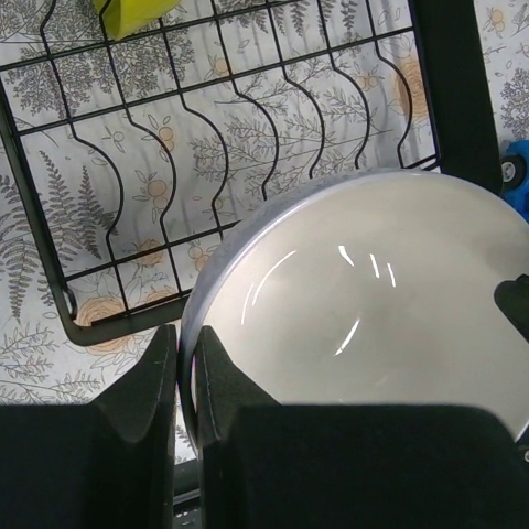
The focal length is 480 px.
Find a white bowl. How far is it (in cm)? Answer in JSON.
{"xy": [342, 297], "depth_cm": 18.1}
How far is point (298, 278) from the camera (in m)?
0.175
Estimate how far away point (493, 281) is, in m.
0.155
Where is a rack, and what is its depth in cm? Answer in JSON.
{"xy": [443, 142], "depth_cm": 33.4}
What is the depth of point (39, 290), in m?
0.310
